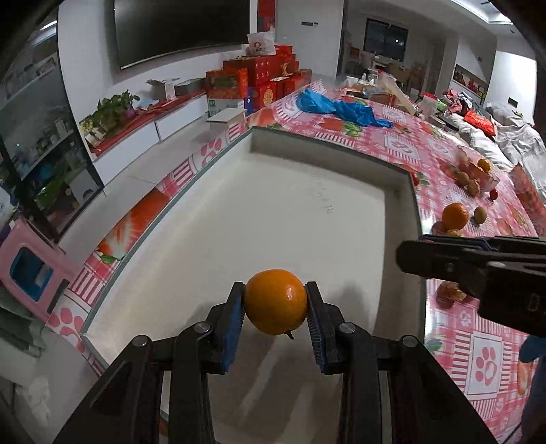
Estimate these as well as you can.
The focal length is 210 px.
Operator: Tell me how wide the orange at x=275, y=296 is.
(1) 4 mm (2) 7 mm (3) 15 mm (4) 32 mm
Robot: 4
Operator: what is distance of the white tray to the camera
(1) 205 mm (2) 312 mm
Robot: 1
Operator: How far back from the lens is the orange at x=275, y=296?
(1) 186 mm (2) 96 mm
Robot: 2
